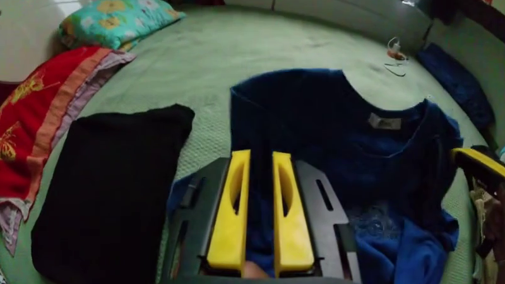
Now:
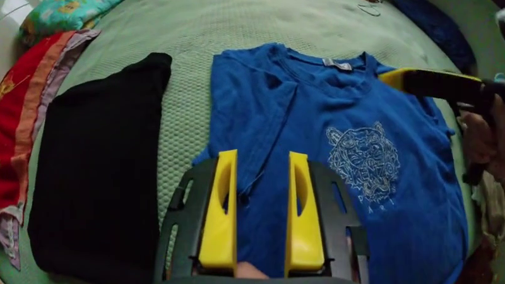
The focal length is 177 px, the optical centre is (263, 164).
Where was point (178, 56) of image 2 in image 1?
[202, 109]
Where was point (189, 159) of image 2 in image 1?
hidden
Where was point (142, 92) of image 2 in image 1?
[161, 144]
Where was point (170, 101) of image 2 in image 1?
[186, 158]
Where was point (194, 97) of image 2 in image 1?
[209, 159]
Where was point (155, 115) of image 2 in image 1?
[170, 171]
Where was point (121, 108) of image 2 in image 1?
[139, 155]
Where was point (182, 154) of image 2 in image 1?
hidden
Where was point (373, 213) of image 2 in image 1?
out of view
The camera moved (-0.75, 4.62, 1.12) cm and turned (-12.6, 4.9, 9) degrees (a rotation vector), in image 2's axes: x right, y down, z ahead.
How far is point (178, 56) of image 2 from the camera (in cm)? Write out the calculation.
Match in image 1: (202, 109)
Lens distortion: too large to triangulate
Depth ≈ 25.9 cm
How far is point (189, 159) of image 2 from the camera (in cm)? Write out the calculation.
Match in image 1: hidden, so can't triangulate
Depth ≈ 19.7 cm
